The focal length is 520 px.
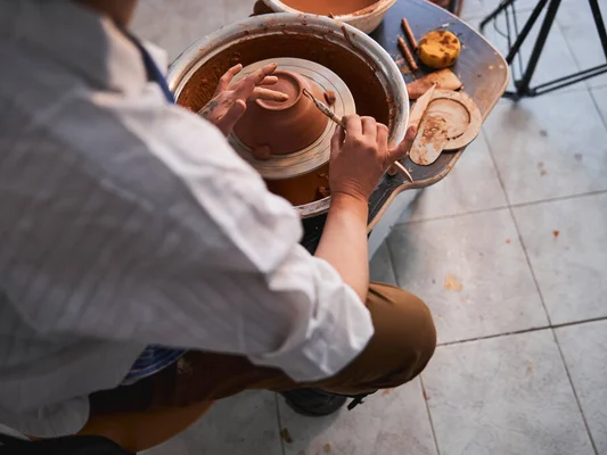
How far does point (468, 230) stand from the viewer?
1768mm

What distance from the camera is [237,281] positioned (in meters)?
0.59

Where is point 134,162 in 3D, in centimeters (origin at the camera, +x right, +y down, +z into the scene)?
(-16, -6, 50)

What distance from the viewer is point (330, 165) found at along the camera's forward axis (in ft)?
3.35

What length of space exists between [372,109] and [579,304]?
3.04 ft

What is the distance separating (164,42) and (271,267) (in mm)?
1954

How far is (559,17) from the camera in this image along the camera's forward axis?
216cm

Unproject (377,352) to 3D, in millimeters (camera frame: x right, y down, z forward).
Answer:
(129, 218, 908)

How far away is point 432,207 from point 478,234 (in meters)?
0.18

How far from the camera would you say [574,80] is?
192 centimetres

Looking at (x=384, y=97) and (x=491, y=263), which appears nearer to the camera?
(x=384, y=97)

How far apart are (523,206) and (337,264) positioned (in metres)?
1.19

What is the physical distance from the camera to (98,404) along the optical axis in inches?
34.0

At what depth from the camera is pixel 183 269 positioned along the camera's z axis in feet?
1.86

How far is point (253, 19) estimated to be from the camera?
4.20 feet

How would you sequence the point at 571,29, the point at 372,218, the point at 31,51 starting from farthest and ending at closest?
the point at 571,29
the point at 372,218
the point at 31,51

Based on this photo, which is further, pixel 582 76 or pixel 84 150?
pixel 582 76

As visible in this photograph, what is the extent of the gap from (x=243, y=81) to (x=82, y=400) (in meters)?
0.68

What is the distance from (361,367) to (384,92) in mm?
653

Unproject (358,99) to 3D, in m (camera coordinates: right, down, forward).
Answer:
(0.14, -0.33, 1.36)

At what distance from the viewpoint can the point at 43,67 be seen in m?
0.48

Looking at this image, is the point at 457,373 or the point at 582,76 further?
the point at 582,76

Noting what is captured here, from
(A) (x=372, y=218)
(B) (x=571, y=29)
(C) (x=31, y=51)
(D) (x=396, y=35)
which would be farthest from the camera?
(B) (x=571, y=29)
